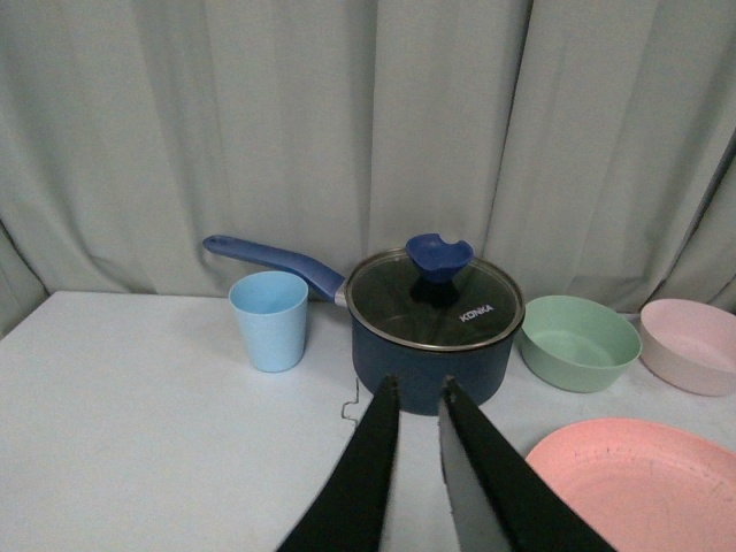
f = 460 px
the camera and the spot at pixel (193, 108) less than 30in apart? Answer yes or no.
Yes.
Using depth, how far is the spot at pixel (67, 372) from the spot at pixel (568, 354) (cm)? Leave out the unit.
53.3
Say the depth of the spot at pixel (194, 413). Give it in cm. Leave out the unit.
42.8
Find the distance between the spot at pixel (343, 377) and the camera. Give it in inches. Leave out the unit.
18.5
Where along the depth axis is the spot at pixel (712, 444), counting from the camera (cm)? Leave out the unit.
36.4
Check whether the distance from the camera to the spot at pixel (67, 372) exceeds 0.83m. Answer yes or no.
No.
